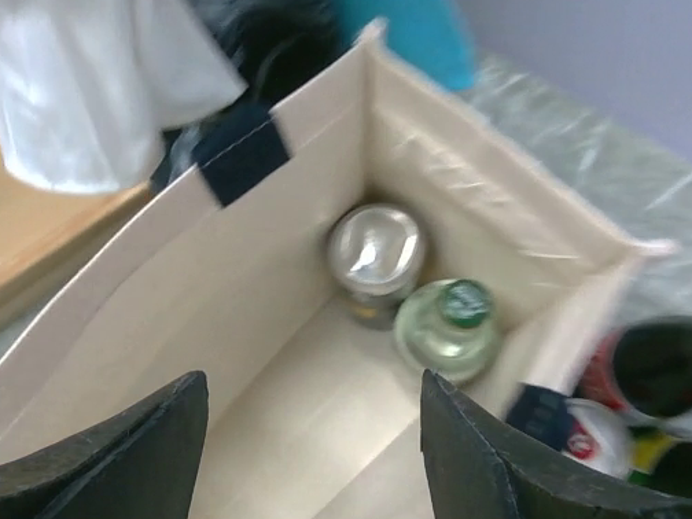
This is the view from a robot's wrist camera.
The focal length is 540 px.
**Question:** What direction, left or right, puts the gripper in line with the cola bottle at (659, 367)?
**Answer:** right

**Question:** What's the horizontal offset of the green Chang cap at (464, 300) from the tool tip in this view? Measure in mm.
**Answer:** right 75 mm

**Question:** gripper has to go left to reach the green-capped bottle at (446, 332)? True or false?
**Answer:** false

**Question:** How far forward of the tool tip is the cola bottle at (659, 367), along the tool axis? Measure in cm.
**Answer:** roughly 7.0 cm

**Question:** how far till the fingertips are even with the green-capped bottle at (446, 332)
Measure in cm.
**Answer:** roughly 10.9 cm

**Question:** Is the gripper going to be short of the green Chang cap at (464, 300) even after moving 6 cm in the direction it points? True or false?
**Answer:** true

